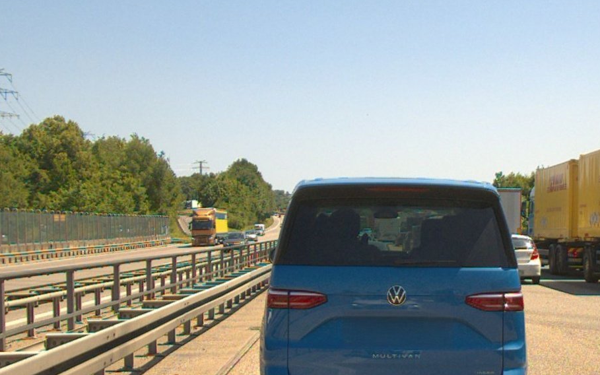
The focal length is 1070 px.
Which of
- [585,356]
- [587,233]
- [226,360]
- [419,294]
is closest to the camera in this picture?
[419,294]

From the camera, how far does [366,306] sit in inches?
277

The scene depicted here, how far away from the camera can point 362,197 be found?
279 inches

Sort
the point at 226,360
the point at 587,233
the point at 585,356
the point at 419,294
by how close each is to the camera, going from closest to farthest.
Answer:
the point at 419,294
the point at 226,360
the point at 585,356
the point at 587,233

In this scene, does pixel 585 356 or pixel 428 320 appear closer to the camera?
pixel 428 320

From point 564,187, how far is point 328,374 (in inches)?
1269

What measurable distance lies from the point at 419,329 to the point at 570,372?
17.1 feet

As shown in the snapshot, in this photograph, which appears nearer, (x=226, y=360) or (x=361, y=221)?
(x=361, y=221)

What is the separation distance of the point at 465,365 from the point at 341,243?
114 cm

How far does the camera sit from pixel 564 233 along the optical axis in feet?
124

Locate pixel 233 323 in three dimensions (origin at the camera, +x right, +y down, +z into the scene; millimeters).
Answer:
(-1075, 2100, 17330)

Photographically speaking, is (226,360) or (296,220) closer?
(296,220)

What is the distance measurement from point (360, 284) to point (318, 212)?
1.83 ft

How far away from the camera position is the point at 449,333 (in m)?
7.04

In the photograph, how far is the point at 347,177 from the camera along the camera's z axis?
7.44 m

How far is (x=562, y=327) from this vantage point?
17342mm

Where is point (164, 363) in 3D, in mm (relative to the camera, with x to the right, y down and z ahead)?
(-1488, 1846, 11845)

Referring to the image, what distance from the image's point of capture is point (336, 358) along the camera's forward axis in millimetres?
7048

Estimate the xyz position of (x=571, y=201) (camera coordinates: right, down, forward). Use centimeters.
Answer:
(947, 47, 3661)

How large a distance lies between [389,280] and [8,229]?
241 ft

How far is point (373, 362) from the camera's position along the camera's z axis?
6985 millimetres

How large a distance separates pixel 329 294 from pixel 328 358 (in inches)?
16.0

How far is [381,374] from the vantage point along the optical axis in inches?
275
